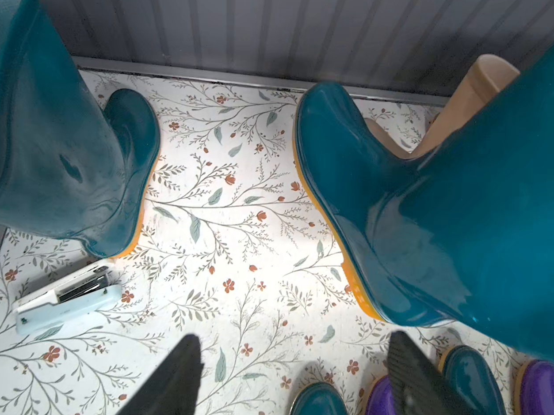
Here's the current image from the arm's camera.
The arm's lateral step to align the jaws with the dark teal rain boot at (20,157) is 17.0 cm to the left.
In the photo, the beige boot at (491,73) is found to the right of the gripper.
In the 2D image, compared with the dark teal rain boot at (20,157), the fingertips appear lower.
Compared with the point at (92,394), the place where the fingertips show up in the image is higher.
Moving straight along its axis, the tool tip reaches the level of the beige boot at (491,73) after 23.1 cm.
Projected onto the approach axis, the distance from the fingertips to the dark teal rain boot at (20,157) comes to 10.9 cm.
